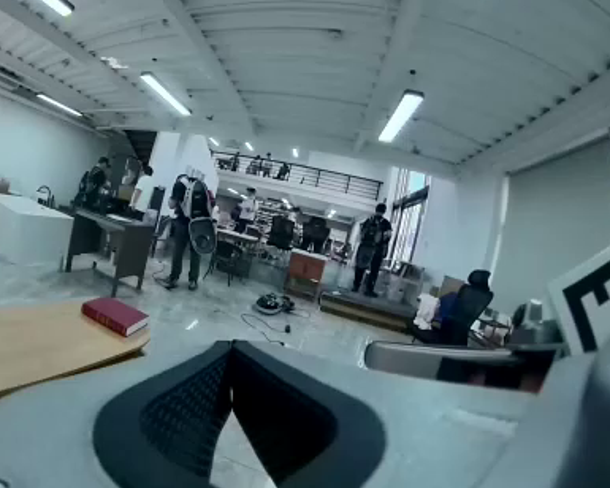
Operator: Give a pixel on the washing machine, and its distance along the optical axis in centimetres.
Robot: no washing machine in this image
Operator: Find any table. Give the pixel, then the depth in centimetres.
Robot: <35, 350>, 45 centimeters
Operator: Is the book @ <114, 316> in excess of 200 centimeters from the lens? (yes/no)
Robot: no
